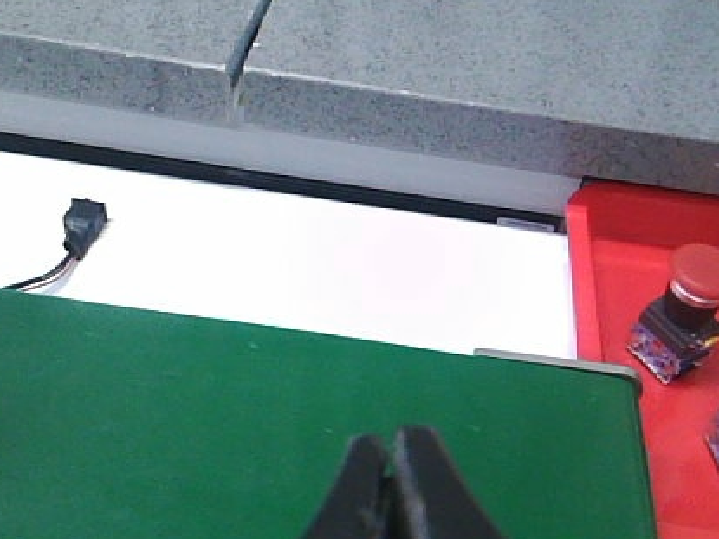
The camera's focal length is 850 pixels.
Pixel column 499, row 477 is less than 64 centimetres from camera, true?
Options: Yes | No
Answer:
Yes
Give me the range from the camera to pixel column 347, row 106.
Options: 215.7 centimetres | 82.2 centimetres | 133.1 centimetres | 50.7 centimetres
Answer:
50.7 centimetres
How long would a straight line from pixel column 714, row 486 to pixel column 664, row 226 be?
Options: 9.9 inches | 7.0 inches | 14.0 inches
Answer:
7.0 inches
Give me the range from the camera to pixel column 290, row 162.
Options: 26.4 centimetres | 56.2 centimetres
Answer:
56.2 centimetres
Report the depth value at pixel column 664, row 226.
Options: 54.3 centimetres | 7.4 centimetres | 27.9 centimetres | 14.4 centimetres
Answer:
54.3 centimetres
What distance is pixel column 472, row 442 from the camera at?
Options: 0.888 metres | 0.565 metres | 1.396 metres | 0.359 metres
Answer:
0.359 metres
